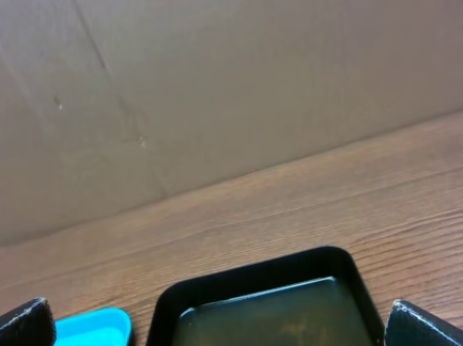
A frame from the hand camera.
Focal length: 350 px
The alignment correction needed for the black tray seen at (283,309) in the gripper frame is 61 mm right and 165 mm down.
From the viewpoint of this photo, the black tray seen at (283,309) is 325 mm away.
